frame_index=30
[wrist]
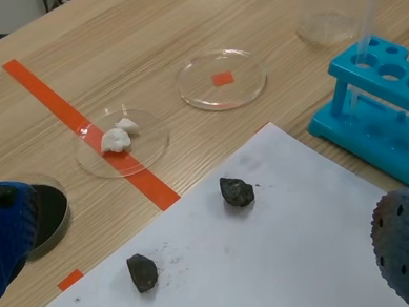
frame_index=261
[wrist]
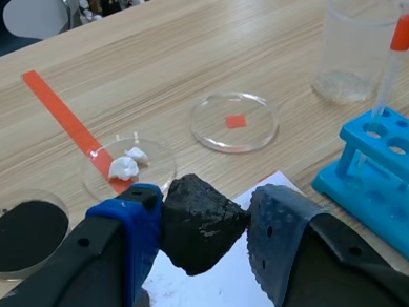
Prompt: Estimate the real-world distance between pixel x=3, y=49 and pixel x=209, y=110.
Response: 87.7 cm

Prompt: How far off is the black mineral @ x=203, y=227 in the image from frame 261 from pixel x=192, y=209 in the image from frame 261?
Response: 0.7 cm

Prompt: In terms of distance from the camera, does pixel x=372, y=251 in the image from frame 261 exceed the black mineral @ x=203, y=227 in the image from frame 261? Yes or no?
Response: no

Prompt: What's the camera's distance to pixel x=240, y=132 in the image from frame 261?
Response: 43.9 cm

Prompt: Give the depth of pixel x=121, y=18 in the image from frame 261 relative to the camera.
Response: 62.0 cm

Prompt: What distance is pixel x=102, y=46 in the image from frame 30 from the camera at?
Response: 51.1 cm

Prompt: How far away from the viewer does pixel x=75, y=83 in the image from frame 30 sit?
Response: 46.7 cm

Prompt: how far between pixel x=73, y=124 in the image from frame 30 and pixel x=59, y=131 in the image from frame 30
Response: 1.7 cm

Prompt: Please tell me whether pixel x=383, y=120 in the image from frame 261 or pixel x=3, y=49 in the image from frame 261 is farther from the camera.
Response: pixel x=3, y=49 in the image from frame 261

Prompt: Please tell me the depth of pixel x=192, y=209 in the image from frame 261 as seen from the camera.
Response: 14.1 cm

